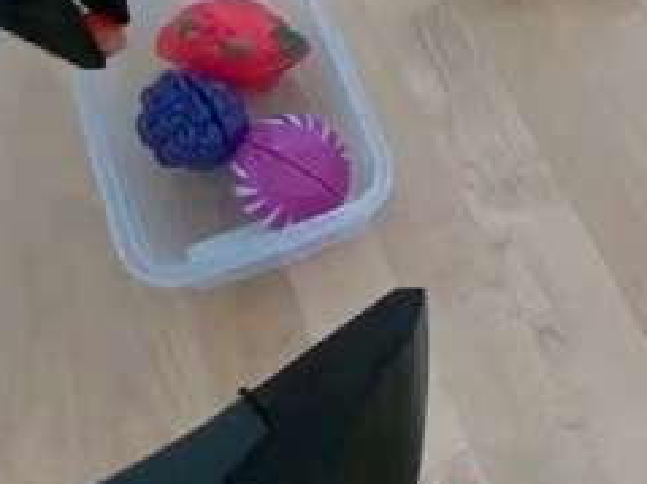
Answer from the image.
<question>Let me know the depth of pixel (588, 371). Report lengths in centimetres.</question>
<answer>It's roughly 38.6 cm from the lens.</answer>
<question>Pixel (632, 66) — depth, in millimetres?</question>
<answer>Estimated at 451 mm.</answer>
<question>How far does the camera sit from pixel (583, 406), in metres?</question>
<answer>Roughly 0.381 m.</answer>
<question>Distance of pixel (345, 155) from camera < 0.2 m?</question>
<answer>no</answer>
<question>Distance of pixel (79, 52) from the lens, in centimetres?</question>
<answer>The camera is 38.8 cm from pixel (79, 52).</answer>
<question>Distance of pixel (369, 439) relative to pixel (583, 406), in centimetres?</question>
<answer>They're about 32.7 cm apart.</answer>
